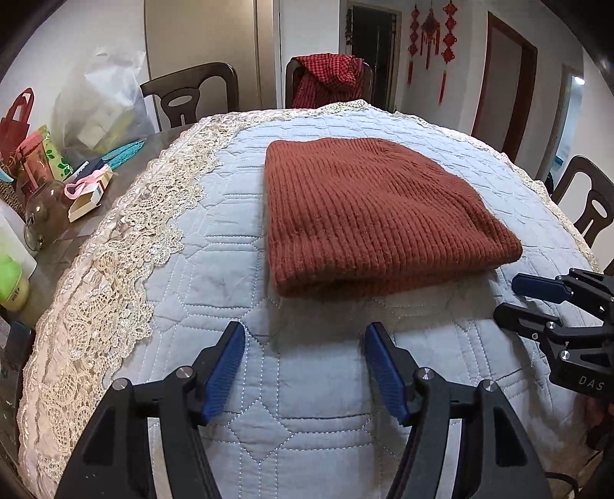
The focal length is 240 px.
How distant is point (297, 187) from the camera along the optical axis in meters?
0.145

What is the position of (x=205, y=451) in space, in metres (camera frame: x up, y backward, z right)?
(-0.087, -0.077, -0.045)

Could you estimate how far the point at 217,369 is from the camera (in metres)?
0.080

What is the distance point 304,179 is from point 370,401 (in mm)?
138

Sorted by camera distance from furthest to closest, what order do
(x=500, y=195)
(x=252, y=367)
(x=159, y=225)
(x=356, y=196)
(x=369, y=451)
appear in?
(x=500, y=195), (x=159, y=225), (x=356, y=196), (x=252, y=367), (x=369, y=451)

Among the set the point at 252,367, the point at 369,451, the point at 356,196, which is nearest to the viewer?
the point at 369,451

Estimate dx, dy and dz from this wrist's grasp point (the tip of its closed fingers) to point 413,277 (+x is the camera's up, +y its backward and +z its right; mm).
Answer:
(27, -2, 66)

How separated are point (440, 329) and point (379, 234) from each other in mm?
69

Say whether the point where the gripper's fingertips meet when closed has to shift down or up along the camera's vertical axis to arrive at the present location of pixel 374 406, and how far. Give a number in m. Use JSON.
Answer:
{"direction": "down", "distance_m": 0.033}

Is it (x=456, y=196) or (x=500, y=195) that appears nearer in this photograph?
(x=456, y=196)

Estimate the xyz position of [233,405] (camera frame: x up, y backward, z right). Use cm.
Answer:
(-6.7, -9.4, -3.3)

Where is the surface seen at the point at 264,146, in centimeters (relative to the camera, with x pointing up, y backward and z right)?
(16.4, -29.7, -5.4)

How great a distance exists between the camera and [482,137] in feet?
5.789

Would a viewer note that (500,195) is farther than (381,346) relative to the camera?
Yes

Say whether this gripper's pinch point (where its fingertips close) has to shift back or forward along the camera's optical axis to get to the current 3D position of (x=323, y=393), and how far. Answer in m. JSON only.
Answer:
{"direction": "back", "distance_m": 0.030}

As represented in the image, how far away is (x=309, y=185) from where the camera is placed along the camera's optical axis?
14.5cm

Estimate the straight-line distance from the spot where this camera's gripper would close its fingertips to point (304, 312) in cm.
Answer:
0.8

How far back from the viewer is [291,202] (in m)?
0.135

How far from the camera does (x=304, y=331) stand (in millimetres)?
123

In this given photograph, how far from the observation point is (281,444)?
0.083m

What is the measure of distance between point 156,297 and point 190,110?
29.34 inches

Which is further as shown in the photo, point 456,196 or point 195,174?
point 195,174

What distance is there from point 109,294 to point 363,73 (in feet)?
3.629

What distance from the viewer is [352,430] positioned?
0.287 feet

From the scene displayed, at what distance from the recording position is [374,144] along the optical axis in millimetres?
225

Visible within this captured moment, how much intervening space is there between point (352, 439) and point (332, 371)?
3.6cm

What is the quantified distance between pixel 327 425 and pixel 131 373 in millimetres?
110
